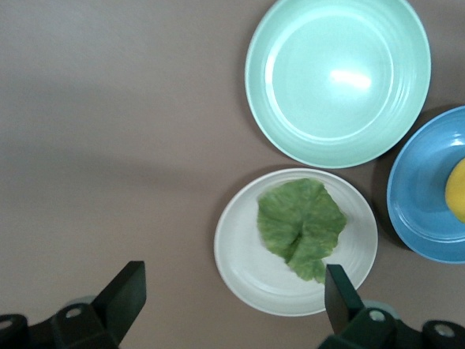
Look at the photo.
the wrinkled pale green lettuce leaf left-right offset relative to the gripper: 2.6 inches to the right
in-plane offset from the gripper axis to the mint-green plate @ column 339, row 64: 4.1 inches to the right, 6.1 inches up
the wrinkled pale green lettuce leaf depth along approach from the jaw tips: 7.9 inches
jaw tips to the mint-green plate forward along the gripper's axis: 7.3 inches
